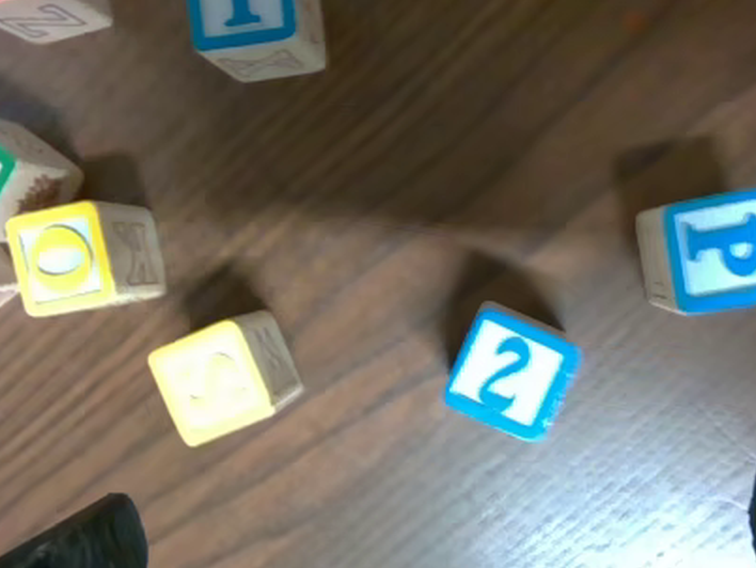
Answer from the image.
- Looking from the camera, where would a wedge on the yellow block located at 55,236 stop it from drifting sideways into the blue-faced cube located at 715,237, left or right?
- right
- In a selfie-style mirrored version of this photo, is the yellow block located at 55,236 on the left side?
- no
